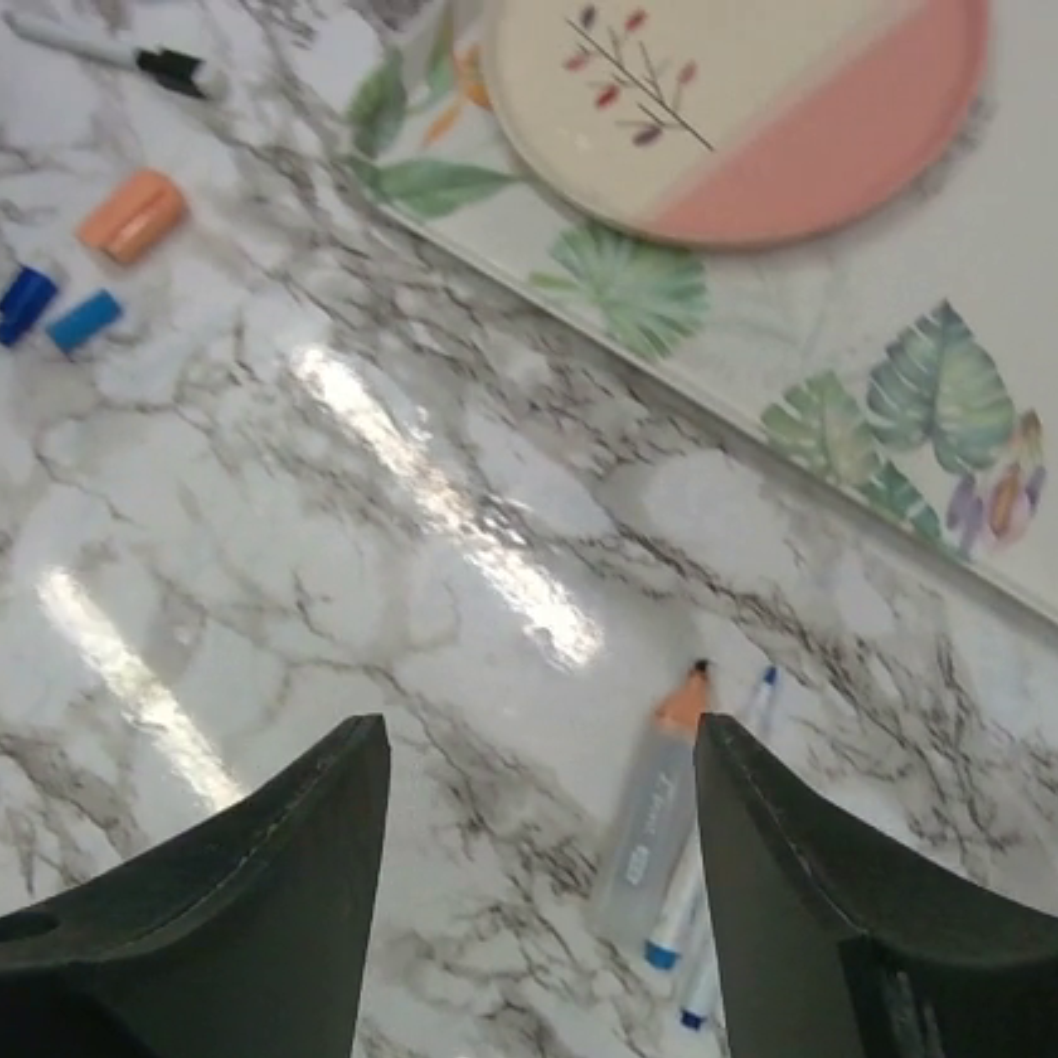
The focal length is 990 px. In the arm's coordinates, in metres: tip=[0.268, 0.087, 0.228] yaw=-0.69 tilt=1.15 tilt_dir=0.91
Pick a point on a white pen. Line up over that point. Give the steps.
White pen: at (175, 69)
Spot straight below the gripper: (603, 828)
Offset right in the image ≈ -0.181 m
Offset up in the image ≈ 0.325 m
Image right, in the arm's axes = (cos(yaw), sin(yaw)) = (cos(-0.69), sin(-0.69)) = (0.771, -0.637)
Image up, in the arm's axes = (-sin(yaw), cos(yaw)) = (0.637, 0.771)
Move = offset right × image right + offset up × image up = -0.181 × (0.771, -0.637) + 0.325 × (0.637, 0.771) = (0.067, 0.366) m
New position = tip + move = (0.268, 0.087) + (0.067, 0.366) = (0.335, 0.453) m
Length of the move = √(0.067² + 0.366²) = 0.372 m
Lined up already (within 0.02 m)? 0.372 ≥ 0.02, so no
